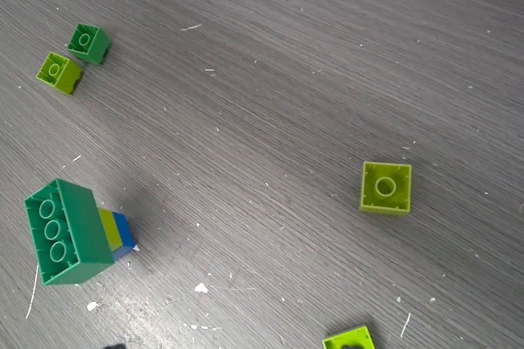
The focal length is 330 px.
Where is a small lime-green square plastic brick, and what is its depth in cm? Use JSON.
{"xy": [388, 180], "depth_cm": 23.7}
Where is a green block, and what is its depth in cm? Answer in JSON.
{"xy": [73, 251], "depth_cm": 23.3}
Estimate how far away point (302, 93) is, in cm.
29.4
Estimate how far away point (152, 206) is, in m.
0.309
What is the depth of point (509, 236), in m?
0.226
